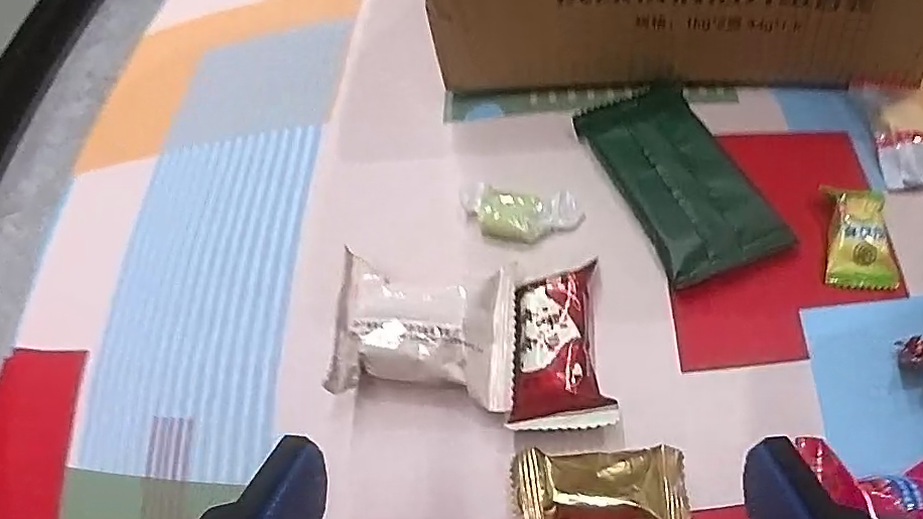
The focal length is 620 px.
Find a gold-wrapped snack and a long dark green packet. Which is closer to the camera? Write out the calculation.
Gold-wrapped snack: at (639, 486), depth ≈ 17.9 cm
Long dark green packet: at (705, 223), depth ≈ 22.6 cm
Comparison: 17.9 < 22.6
Closer: gold-wrapped snack
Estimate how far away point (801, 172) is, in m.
0.245
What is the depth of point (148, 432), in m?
0.211
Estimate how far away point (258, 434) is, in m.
0.208
